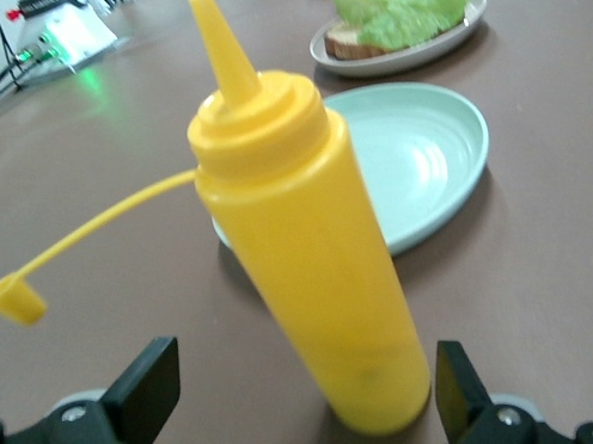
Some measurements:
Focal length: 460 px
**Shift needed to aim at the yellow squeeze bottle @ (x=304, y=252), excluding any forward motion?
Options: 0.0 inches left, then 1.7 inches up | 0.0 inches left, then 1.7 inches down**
0.0 inches left, then 1.7 inches up

